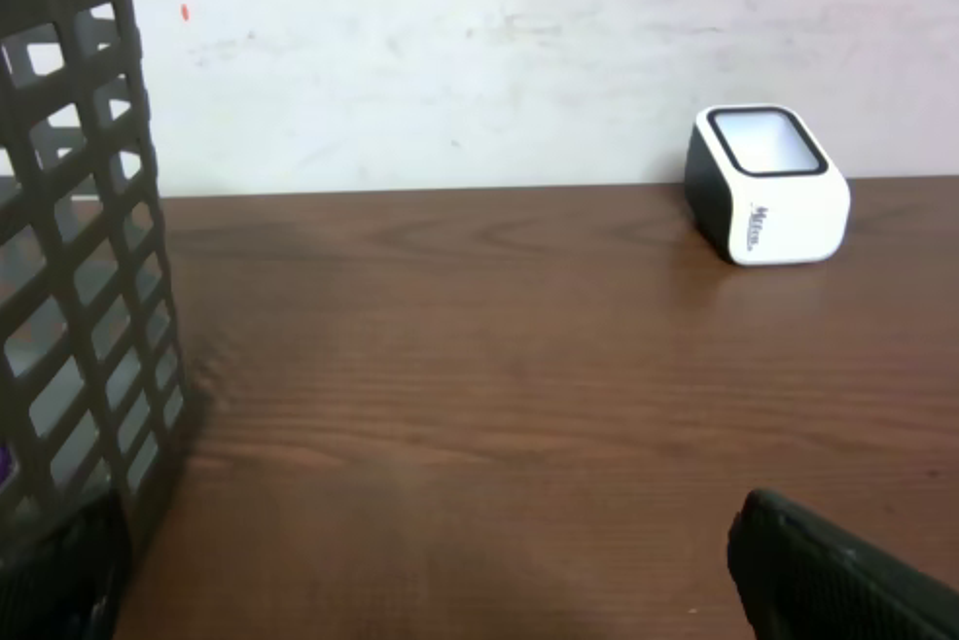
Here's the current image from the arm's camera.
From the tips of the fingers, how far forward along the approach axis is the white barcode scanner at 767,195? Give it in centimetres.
Approximately 36.6 centimetres.

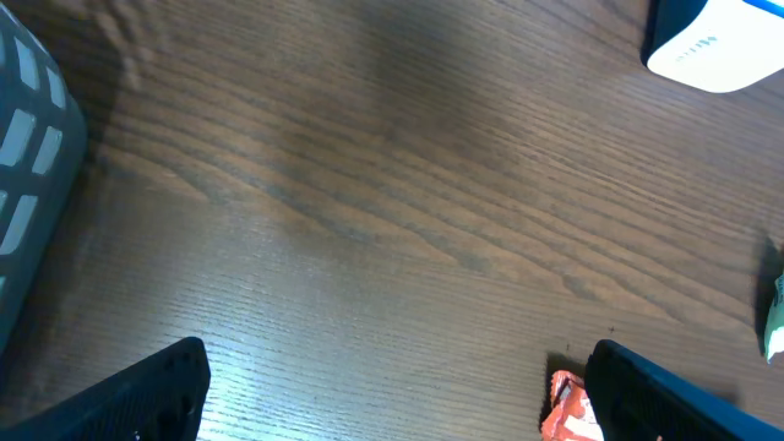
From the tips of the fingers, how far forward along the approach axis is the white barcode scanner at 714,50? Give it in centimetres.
Approximately 23.3 centimetres.

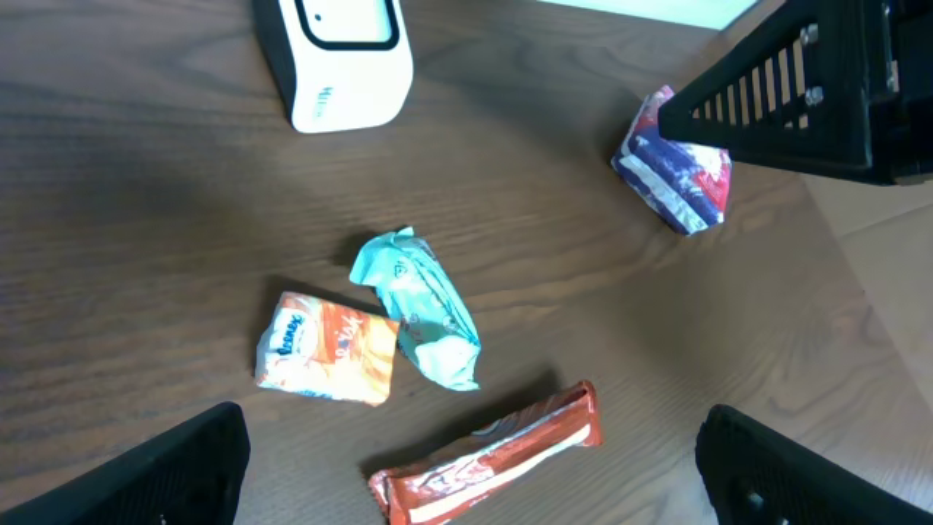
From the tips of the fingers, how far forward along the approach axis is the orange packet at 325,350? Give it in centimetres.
Approximately 14.9 centimetres.

